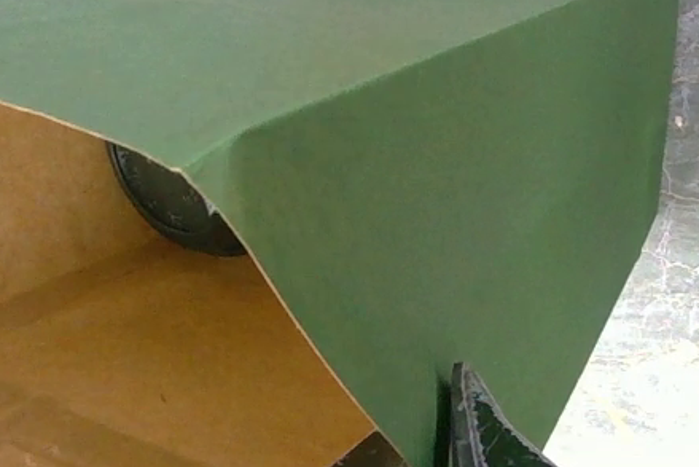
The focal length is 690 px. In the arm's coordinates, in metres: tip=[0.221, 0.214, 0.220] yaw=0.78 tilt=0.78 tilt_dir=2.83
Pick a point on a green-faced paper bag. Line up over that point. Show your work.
Green-faced paper bag: pixel (406, 117)
Spot straight below the gripper: (628, 259)
Offset right in the picture ≈ 0.010 m (measured in the arm's xy plane; from this camera angle, the point appears left of the landing spot)
Offset up in the picture ≈ 0.054 m
Picture right, in the arm's axes = (cos(yaw), sin(yaw)) = (cos(0.78), sin(0.78)) = (0.711, 0.703)
Picture up, in the arm's axes = (-sin(yaw), cos(yaw)) = (-0.703, 0.711)
Move = offset right · picture right + offset up · picture up = 0.010 · (0.711, 0.703) + 0.054 · (-0.703, 0.711) = (-0.031, 0.045) m
Goal = tip + move = (0.221, 0.214) + (-0.031, 0.045) = (0.190, 0.259) m
Distance to move = √((-0.031)² + 0.045²) = 0.055 m
Lined up before moving (within 0.02 m)? 0.055 ≥ 0.02, so no
